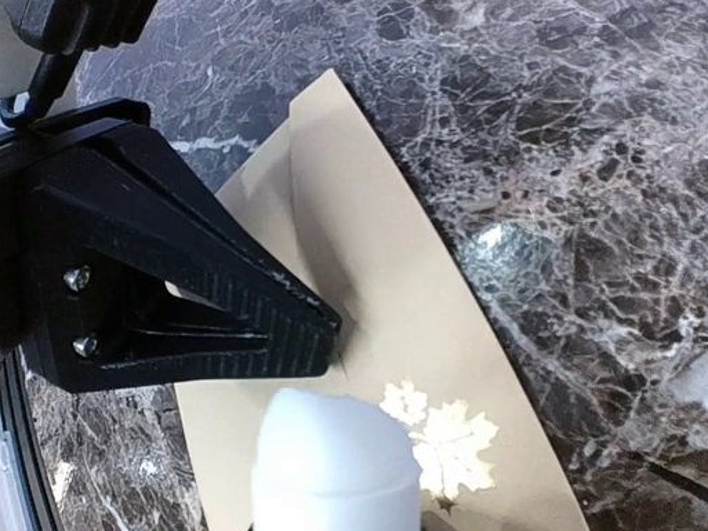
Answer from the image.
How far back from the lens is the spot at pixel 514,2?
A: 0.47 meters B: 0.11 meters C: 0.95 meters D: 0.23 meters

B: 0.11 meters

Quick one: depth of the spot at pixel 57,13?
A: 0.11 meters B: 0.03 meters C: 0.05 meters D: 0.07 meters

D: 0.07 meters

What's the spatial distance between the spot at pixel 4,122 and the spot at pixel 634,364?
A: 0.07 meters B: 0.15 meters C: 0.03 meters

B: 0.15 meters

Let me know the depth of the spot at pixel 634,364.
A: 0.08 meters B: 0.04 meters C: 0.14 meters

A: 0.08 meters

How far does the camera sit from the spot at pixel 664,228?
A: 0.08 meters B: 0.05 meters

A: 0.08 meters

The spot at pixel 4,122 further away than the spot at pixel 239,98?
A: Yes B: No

B: No

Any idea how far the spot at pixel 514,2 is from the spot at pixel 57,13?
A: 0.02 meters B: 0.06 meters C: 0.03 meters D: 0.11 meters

D: 0.11 meters

